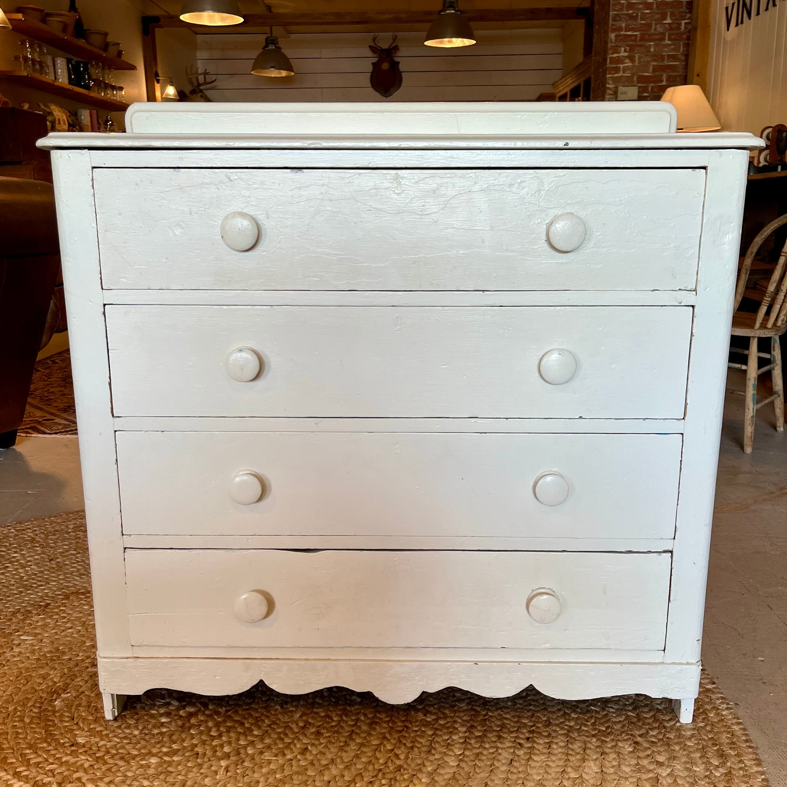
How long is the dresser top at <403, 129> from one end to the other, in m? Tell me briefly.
1.03 m.
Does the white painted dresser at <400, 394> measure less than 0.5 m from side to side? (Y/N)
N
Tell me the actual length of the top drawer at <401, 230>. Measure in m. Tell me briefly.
Looks like 0.85 m.
